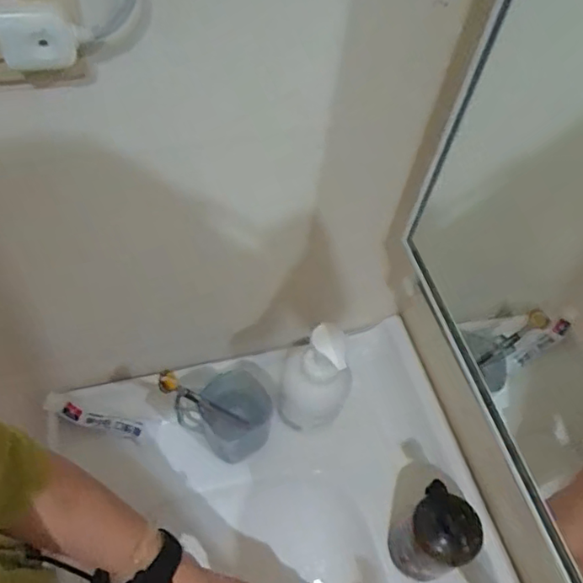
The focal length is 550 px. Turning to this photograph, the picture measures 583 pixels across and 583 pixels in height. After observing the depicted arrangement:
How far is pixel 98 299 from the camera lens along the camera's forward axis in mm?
596

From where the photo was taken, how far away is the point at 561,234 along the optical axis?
0.688 m

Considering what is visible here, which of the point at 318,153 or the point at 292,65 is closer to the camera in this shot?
the point at 292,65

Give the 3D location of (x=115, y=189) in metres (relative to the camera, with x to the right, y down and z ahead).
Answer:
(-0.153, -0.088, 0.468)

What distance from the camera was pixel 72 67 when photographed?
13.96 inches

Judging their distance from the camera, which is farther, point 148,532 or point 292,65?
point 148,532

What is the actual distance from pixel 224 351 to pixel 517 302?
0.406 metres

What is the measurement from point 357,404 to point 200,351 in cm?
21.1

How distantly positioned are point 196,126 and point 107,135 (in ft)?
0.230

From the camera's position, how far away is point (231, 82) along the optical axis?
42.3cm

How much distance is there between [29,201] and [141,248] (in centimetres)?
12.3

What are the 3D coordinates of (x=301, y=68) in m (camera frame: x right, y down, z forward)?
(0.007, -0.172, 0.428)

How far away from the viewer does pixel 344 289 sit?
2.185ft

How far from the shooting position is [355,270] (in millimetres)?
640

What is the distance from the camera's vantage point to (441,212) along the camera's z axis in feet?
1.925

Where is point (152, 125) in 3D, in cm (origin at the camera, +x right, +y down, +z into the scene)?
(-10.8, -12.9, 42.1)

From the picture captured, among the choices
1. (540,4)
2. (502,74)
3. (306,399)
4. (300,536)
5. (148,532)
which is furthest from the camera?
(300,536)

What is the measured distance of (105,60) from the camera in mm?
362

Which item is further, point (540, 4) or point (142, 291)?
point (142, 291)

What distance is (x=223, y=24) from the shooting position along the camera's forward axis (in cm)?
37.1

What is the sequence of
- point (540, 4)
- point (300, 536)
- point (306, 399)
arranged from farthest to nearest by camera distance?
point (300, 536)
point (306, 399)
point (540, 4)

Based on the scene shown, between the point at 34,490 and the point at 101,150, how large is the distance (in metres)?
0.269

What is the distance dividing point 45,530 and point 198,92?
0.364 m
